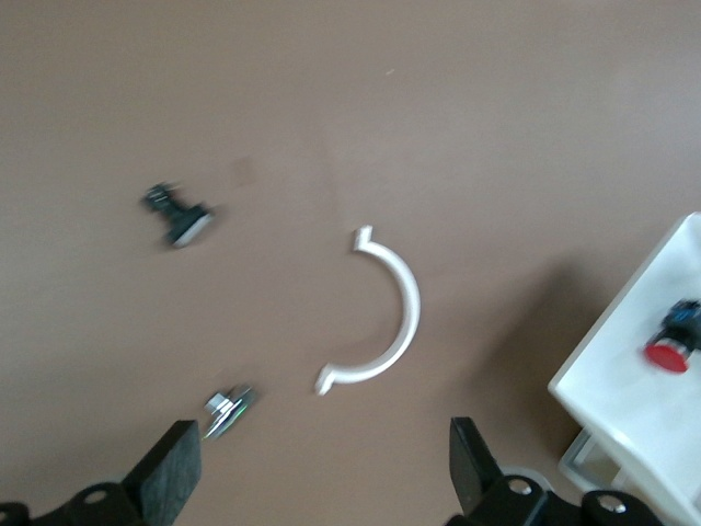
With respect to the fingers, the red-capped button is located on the right.
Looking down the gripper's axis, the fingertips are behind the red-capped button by 245 mm.
